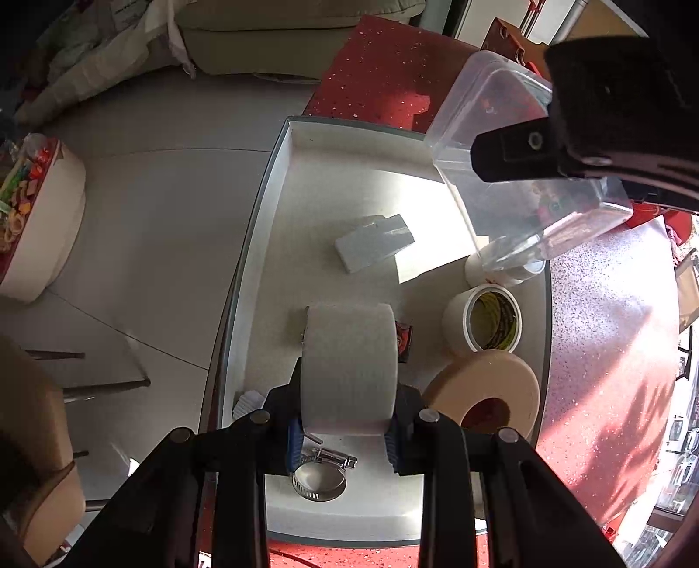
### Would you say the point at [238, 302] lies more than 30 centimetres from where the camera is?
No.

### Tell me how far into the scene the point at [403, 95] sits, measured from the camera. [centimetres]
About 22.0 centimetres from the camera.

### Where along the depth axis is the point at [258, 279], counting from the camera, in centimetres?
Looks like 17.1 centimetres.

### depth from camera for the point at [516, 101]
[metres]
That's 0.058 metres.

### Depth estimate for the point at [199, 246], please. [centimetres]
75.1 centimetres.

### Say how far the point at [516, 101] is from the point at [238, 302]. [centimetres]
Approximately 16.1 centimetres.

